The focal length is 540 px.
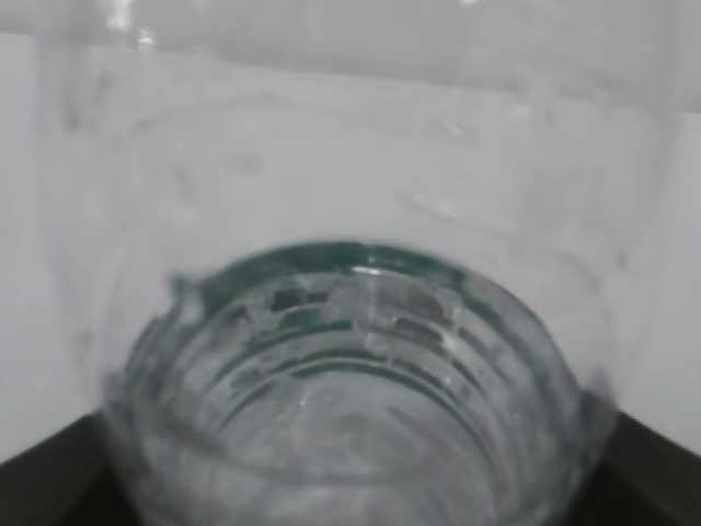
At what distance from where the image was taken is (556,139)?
30.2 centimetres

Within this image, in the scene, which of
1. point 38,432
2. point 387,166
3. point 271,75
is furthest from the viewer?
point 271,75

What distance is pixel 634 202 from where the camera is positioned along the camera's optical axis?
0.837 feet

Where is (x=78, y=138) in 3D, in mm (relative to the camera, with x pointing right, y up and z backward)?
(-146, 56, -288)

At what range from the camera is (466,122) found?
31.9 cm

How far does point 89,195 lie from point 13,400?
111 mm

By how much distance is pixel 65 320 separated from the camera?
189 mm

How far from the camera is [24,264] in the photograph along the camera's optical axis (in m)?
0.211

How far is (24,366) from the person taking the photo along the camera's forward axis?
17.4cm

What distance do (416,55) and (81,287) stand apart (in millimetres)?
261

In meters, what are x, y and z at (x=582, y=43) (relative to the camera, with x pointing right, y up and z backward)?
(0.144, 0.126, -0.342)

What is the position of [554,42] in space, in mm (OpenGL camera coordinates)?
(128, 128, -345)

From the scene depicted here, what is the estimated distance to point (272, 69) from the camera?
370 mm

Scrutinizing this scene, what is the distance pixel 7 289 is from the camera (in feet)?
0.657

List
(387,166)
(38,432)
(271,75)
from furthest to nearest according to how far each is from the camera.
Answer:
1. (271,75)
2. (387,166)
3. (38,432)

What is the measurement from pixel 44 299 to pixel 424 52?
0.275 m

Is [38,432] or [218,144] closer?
[38,432]

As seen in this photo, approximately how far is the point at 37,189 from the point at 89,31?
20.5cm

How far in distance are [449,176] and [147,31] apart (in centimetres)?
26.5

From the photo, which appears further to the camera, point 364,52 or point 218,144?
point 364,52

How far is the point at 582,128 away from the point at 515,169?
0.066m

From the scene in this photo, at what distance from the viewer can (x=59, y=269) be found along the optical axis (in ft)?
0.687
